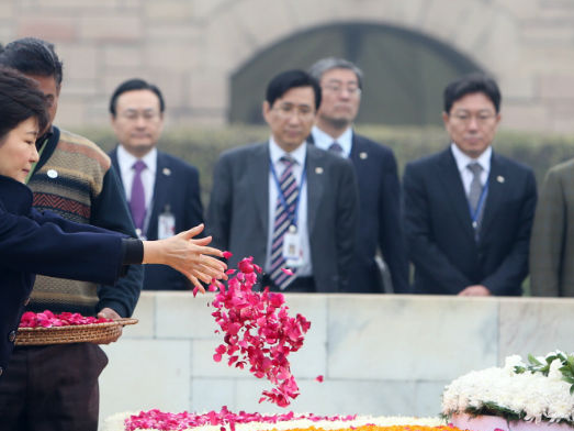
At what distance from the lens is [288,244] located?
1546 centimetres

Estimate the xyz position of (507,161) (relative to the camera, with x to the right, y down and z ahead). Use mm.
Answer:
(1422, -350, 16734)

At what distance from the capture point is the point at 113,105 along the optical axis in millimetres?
17217

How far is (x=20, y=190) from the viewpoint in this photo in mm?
8867

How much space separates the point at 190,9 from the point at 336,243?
1194cm

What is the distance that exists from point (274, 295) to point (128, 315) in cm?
98

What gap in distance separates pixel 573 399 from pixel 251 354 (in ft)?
5.61

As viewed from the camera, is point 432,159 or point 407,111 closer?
point 432,159

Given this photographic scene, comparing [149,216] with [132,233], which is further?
[149,216]

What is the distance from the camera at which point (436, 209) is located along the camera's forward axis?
644 inches

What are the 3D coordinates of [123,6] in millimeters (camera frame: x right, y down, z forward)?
(-1733, -2215, 27520)

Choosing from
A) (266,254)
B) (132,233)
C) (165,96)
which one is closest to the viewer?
(132,233)

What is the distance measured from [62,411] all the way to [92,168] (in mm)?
1126

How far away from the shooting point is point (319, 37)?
28.5 m

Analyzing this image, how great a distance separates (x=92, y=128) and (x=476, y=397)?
1561cm

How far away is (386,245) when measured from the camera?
16.8 meters

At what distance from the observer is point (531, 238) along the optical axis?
15.9m

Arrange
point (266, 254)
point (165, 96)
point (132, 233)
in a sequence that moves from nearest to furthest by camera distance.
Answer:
point (132, 233), point (266, 254), point (165, 96)

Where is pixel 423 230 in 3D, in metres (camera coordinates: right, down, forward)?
(0.86, 0.09, 16.41)

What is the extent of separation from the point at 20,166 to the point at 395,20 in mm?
19239

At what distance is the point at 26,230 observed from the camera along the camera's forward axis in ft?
28.4

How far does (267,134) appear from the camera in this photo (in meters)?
25.5

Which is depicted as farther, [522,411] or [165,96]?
[165,96]
